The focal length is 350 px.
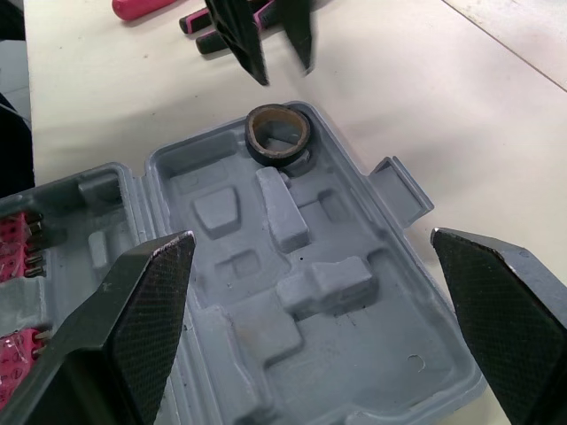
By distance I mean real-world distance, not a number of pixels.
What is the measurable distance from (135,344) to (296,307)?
0.121 meters

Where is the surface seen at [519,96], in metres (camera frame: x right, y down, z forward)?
(0.177, -0.088, 0.257)

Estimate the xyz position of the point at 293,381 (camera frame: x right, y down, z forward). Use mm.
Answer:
(5, 79, 163)

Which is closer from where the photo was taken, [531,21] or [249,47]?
[249,47]

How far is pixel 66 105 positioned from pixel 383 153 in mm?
264

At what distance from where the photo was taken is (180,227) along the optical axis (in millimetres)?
211

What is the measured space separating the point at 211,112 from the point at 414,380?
8.93 inches

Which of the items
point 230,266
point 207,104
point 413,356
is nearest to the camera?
point 413,356

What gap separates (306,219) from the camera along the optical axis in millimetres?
206

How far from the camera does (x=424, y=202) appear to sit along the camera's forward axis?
0.587 feet

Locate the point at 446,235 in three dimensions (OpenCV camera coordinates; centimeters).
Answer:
(4.3, 0.6, 9.2)

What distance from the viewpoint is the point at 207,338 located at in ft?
0.555

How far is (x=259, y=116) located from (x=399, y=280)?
13.5 centimetres

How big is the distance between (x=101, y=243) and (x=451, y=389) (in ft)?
0.655

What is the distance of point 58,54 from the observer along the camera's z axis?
33.4cm

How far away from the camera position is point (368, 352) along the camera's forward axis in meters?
0.168

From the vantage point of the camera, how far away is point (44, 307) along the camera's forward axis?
18.7cm

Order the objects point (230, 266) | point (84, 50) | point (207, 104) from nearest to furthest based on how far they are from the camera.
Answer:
point (230, 266), point (207, 104), point (84, 50)

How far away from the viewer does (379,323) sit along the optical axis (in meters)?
0.174

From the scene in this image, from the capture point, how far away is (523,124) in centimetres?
24.3

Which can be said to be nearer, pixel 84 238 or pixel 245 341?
pixel 245 341

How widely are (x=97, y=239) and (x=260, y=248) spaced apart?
0.330 feet

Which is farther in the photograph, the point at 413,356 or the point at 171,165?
the point at 171,165
